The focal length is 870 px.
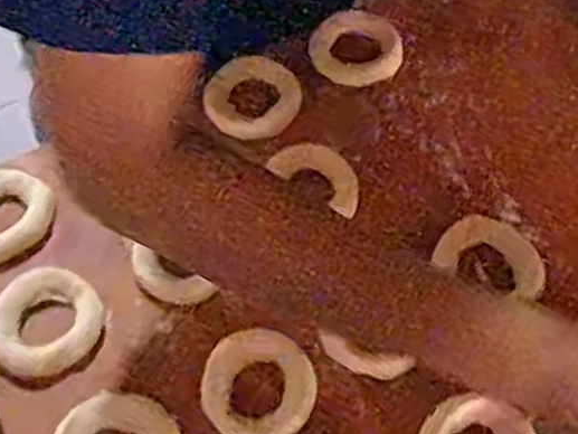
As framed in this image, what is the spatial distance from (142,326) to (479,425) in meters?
0.24

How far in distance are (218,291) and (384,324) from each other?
121mm

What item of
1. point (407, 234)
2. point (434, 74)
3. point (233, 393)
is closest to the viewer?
point (233, 393)

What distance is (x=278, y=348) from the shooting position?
60.0 cm

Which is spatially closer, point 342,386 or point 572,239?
point 342,386

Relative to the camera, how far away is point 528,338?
60.8 cm

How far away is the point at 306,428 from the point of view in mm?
579

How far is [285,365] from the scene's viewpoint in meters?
0.60

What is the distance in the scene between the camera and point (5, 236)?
0.65 metres

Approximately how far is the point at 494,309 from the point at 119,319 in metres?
0.27

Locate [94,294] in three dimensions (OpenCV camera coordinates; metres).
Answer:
(-0.136, 0.054, 0.618)

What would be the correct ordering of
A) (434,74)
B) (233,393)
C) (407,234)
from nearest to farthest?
(233,393) < (407,234) < (434,74)

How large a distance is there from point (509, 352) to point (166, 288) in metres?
0.24

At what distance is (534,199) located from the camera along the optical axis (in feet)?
2.25

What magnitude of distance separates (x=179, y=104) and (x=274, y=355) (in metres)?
0.21

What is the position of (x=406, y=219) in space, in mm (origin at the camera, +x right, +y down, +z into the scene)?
(89, 2, 657)

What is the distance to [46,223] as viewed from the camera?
65.1 centimetres

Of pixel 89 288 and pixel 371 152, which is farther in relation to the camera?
pixel 371 152

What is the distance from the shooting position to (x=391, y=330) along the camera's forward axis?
612 millimetres

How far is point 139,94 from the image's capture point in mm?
655

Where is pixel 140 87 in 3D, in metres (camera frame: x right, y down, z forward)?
(-0.113, -0.098, 0.654)

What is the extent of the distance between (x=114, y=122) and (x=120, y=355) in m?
0.17
